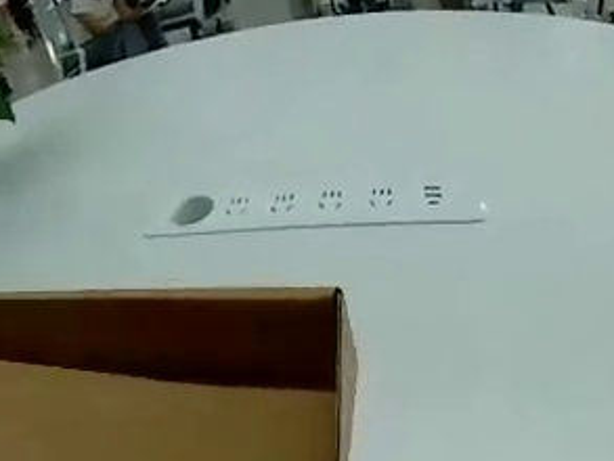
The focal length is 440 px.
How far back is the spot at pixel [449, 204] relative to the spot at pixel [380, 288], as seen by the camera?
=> 0.049 m.
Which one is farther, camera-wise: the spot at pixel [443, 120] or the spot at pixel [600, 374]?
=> The spot at pixel [443, 120].
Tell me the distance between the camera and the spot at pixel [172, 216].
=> 0.408 m.
